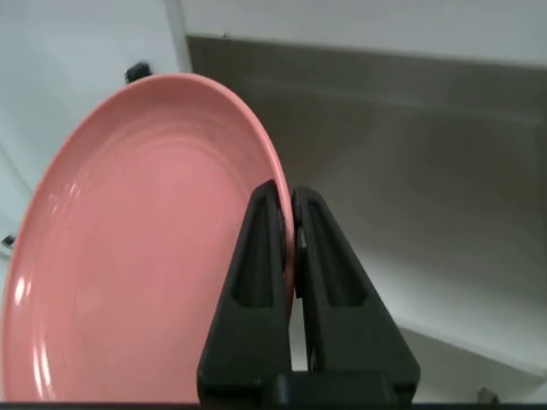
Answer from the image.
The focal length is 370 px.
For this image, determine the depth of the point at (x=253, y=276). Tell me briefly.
The depth at the point at (x=253, y=276) is 9 cm.
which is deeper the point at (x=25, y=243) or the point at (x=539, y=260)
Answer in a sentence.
Of the point at (x=25, y=243) and the point at (x=539, y=260), the one sitting further away is the point at (x=539, y=260).
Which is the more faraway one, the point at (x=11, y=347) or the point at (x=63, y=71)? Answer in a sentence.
Checking the point at (x=11, y=347) against the point at (x=63, y=71), the farther from the camera turns out to be the point at (x=63, y=71).
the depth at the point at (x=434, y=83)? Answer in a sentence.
The point at (x=434, y=83) appears at a camera distance of 70 cm.
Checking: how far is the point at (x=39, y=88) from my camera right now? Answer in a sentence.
Seen from the camera, the point at (x=39, y=88) lies at a depth of 40 cm.
